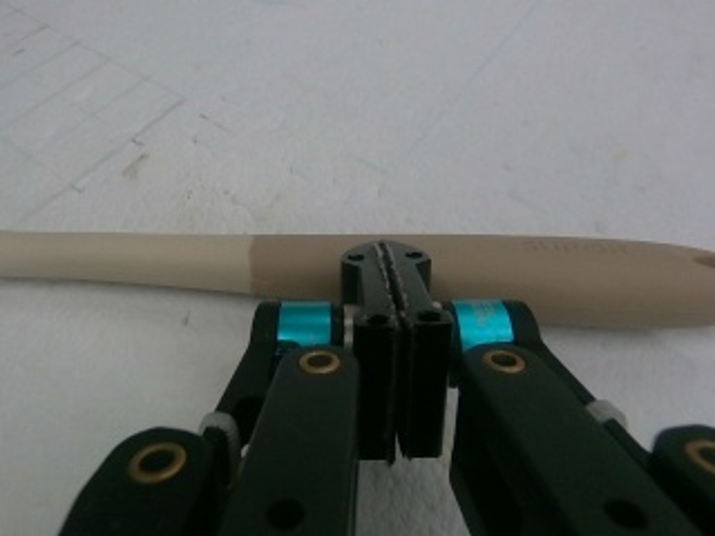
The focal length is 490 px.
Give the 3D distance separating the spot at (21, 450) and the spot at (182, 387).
0.034 m
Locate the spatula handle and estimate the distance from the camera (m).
(135, 255), 0.102 m
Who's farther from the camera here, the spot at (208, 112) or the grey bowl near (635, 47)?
not visible
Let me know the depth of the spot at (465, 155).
0.145 m
